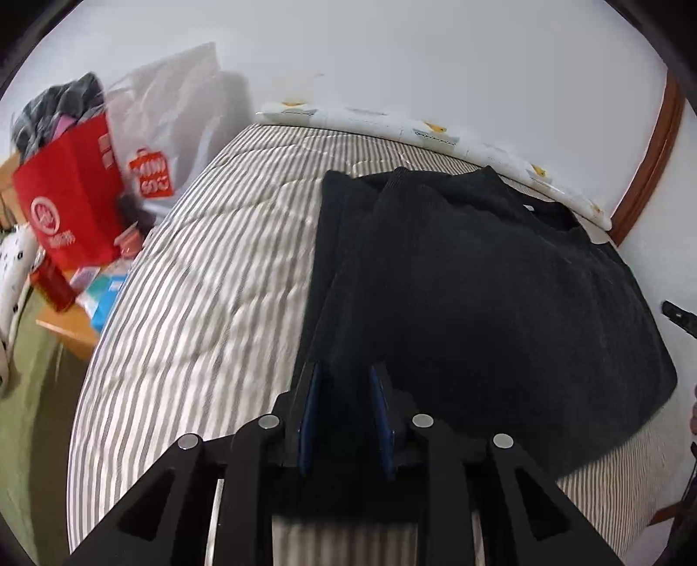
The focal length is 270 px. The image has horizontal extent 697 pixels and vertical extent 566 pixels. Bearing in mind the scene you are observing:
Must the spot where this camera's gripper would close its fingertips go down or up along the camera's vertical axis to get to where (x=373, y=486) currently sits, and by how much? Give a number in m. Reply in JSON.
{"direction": "down", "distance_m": 0.053}

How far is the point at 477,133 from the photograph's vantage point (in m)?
0.39

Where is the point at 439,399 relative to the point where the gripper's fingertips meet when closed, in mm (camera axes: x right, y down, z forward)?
(52, 17, 3)

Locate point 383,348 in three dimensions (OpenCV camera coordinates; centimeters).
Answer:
(2.1, 2.4, 14.1)

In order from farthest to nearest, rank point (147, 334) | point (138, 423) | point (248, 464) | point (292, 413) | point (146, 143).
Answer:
point (146, 143), point (147, 334), point (138, 423), point (292, 413), point (248, 464)

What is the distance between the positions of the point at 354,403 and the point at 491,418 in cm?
8.3

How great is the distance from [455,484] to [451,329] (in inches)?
4.48

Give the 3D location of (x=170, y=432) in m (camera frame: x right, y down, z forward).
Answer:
(-0.093, 0.070, 0.109)

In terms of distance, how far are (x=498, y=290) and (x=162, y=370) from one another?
0.23m

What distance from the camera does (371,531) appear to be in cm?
9.6

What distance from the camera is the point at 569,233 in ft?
0.91

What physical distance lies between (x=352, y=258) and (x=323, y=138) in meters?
0.28

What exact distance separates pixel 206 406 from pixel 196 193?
21.3 cm

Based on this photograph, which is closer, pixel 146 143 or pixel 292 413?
pixel 292 413

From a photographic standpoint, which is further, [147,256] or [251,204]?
[251,204]

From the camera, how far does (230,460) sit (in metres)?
0.06

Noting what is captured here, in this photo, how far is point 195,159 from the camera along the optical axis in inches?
13.53

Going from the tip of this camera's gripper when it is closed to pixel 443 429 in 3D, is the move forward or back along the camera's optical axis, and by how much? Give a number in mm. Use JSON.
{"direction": "back", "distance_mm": 57}

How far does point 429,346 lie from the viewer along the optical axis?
0.485ft

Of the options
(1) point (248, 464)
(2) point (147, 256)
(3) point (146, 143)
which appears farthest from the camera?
(3) point (146, 143)

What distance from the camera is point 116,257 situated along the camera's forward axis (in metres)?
0.36

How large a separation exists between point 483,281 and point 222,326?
0.18 m

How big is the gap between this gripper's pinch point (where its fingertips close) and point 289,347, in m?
0.04

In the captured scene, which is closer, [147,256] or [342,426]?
[342,426]

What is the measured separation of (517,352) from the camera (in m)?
0.15

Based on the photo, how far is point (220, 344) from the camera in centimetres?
14.5

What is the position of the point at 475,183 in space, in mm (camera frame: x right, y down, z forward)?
(153, -141, 265)
